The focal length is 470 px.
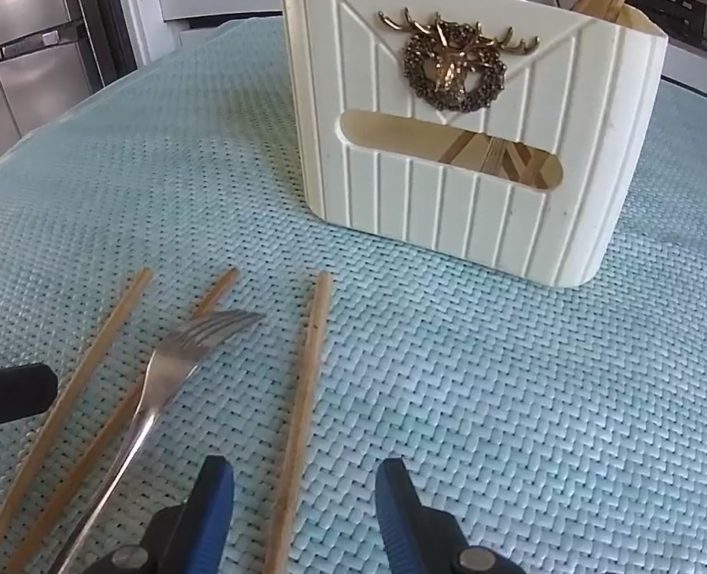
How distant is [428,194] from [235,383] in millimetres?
114

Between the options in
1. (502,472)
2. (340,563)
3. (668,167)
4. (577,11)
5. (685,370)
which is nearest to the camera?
(340,563)

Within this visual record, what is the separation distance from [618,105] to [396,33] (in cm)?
8.4

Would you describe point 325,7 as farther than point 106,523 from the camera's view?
Yes

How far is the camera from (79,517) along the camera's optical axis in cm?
12.9

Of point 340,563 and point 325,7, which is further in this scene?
point 325,7

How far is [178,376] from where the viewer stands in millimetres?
154

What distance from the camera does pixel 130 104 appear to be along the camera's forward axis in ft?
1.354

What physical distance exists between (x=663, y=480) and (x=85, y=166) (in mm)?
410

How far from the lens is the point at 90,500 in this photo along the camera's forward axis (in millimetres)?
134

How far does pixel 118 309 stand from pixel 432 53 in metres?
0.173

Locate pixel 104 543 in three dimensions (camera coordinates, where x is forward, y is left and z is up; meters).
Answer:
(0.122, 0.082, -0.084)

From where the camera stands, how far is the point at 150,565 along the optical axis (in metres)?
0.066

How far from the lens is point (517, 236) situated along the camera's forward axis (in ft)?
0.645

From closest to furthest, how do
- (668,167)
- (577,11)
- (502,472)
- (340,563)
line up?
(340,563), (502,472), (577,11), (668,167)

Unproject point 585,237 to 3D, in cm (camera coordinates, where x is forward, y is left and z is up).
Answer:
(18.3, -9.9, 2.3)

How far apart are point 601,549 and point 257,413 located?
132 millimetres

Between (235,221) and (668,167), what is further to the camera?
(668,167)

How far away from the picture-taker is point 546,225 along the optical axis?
18.6 centimetres

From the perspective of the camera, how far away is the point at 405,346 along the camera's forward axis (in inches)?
7.22

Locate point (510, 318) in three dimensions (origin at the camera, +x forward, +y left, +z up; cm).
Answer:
(19.8, -6.9, -1.2)

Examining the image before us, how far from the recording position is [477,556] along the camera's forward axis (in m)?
0.073
